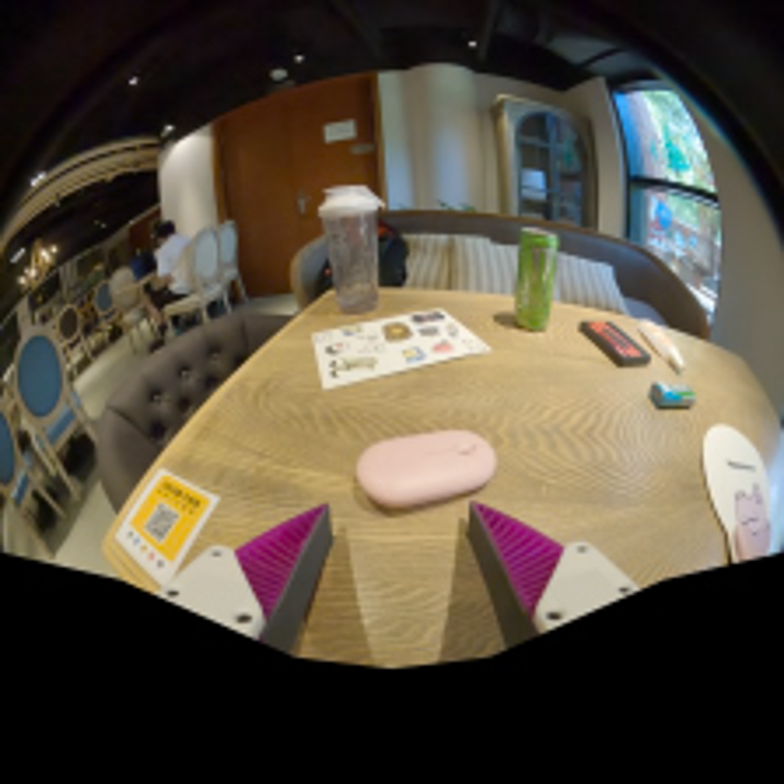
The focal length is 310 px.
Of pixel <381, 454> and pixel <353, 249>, pixel <381, 454> is lower.
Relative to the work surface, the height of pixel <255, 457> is 0 millimetres.
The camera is 194 millimetres above the work surface.
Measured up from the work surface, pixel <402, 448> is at 18 millimetres.
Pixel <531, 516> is 0 millimetres above the work surface.
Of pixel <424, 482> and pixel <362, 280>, pixel <424, 482> is lower.
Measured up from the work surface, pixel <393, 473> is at 19 millimetres.
